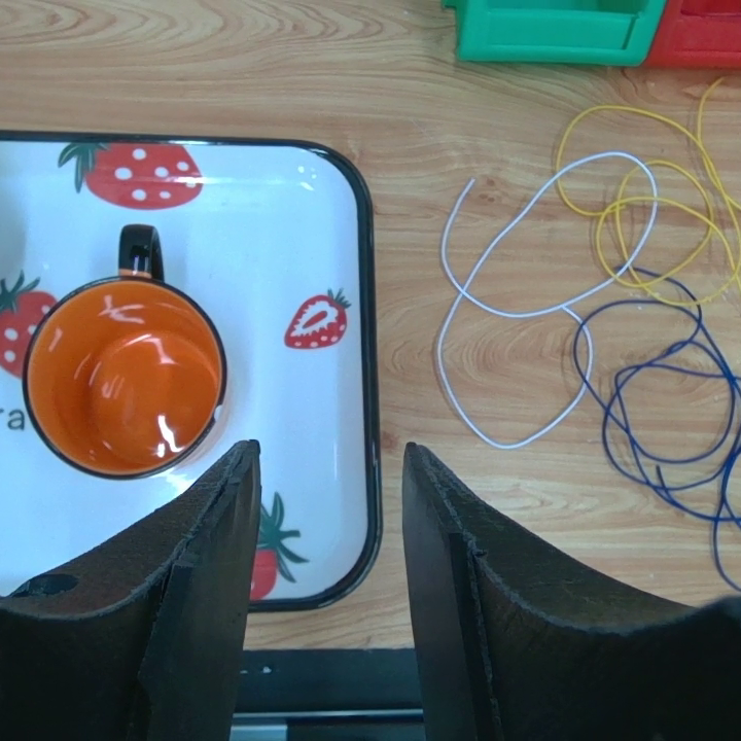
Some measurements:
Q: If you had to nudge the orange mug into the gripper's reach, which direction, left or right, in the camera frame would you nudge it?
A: Right.
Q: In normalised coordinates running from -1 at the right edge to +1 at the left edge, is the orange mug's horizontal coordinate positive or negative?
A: Positive.
